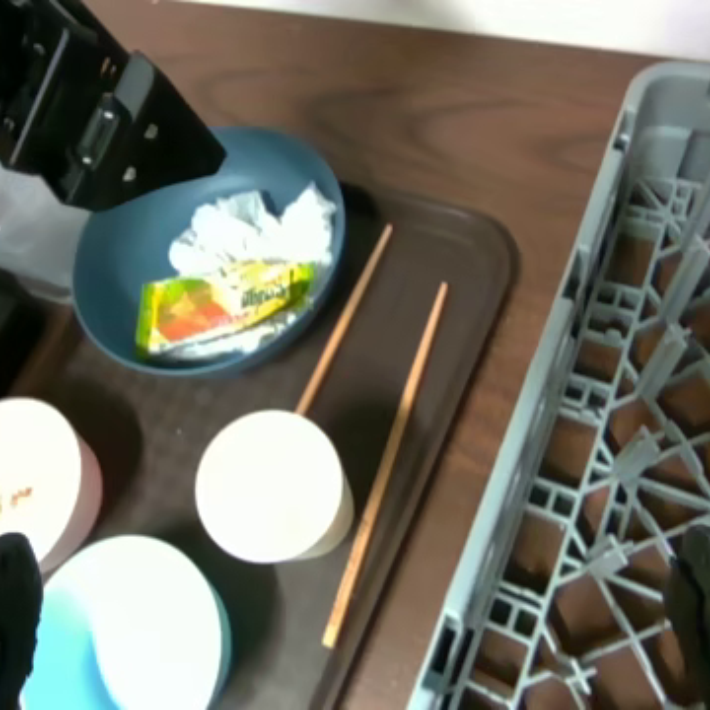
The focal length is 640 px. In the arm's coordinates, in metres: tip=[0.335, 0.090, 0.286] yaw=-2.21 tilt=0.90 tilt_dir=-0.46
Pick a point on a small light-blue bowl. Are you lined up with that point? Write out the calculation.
Small light-blue bowl: pixel (273, 164)
Where the gripper would land, going straight down: (449, 636)
Error right in the image ≈ -0.113 m
Error up in the image ≈ 0.325 m
Image right, in the arm's axes = (cos(yaw), sin(yaw)) = (cos(-2.21), sin(-2.21)) = (-0.597, -0.803)
Image up, in the arm's axes = (-sin(yaw), cos(yaw)) = (0.803, -0.597)
Move = error right · image right + error up · image up = -0.113 · (-0.597, -0.803) + 0.325 · (0.803, -0.597) = (0.328, -0.103) m
Target = tip + move = (0.335, 0.090) + (0.328, -0.103) = (0.663, -0.013) m
Distance to move = √(0.328² + (-0.103)²) = 0.344 m
Lined up (within 0.02 m)? 0.344 ≥ 0.02, so no
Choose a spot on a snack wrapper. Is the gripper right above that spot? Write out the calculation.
Snack wrapper: pixel (198, 308)
Where the gripper would land, going straight down: (449, 636)
Error right in the image ≈ -0.160 m
Error up in the image ≈ 0.206 m
Image right, in the arm's axes = (cos(yaw), sin(yaw)) = (cos(-2.21), sin(-2.21)) = (-0.597, -0.803)
Image up, in the arm's axes = (-sin(yaw), cos(yaw)) = (0.803, -0.597)
Move = error right · image right + error up · image up = -0.160 · (-0.597, -0.803) + 0.206 · (0.803, -0.597) = (0.261, 0.005) m
Target = tip + move = (0.335, 0.090) + (0.261, 0.005) = (0.596, 0.095) m
Distance to move = √(0.261² + 0.005²) = 0.261 m
Lined up (within 0.02 m)? 0.261 ≥ 0.02, so no
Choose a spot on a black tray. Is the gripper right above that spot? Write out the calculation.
Black tray: pixel (123, 405)
Where the gripper would land, going straight down: (449, 636)
Error right in the image ≈ -0.228 m
Error up in the image ≈ 0.154 m
Image right, in the arm's axes = (cos(yaw), sin(yaw)) = (cos(-2.21), sin(-2.21)) = (-0.597, -0.803)
Image up, in the arm's axes = (-sin(yaw), cos(yaw)) = (0.803, -0.597)
Move = error right · image right + error up · image up = -0.228 · (-0.597, -0.803) + 0.154 · (0.803, -0.597) = (0.260, 0.091) m
Target = tip + move = (0.335, 0.090) + (0.260, 0.091) = (0.595, 0.181) m
Distance to move = √(0.260² + 0.091²) = 0.275 m
Lined up (within 0.02 m)? 0.275 ≥ 0.02, so no
